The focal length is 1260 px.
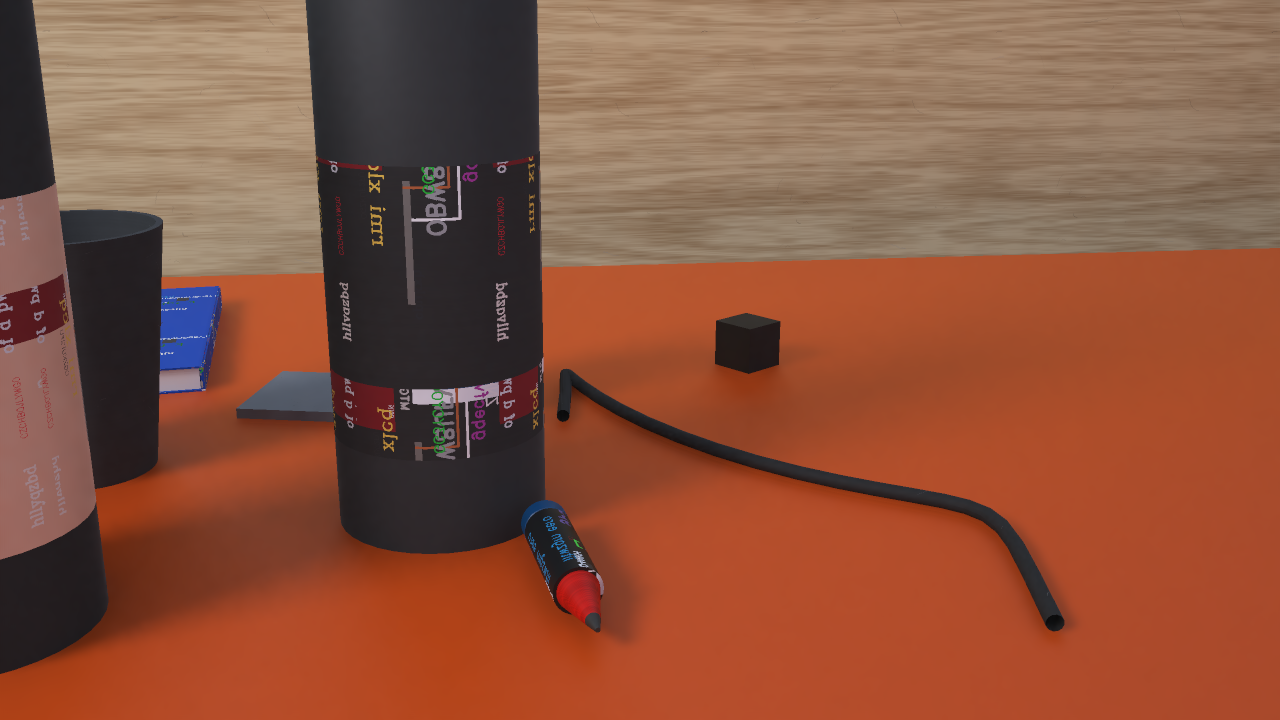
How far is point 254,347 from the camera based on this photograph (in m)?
0.788

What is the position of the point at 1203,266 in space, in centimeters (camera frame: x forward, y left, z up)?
(103.2, -46.1, 7.6)

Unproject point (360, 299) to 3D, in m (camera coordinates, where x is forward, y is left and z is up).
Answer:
(0.482, 0.107, 0.023)

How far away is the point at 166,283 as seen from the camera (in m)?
0.952

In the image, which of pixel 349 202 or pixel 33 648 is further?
pixel 349 202

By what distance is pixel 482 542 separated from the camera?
0.511 m

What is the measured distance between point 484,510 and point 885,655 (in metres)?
0.170

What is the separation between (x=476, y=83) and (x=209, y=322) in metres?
0.397

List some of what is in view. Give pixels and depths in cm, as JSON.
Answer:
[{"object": "cube", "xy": [747, 343], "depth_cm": 73.7}]

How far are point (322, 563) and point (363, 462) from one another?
0.139 feet

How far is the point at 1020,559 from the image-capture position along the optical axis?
492 millimetres

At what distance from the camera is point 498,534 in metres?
0.514

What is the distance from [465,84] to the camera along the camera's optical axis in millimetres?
458

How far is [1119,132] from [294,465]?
926mm

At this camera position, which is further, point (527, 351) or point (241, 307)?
point (241, 307)

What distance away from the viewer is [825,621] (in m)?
0.455

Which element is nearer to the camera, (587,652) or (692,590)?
(587,652)

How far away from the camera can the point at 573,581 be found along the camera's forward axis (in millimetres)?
449
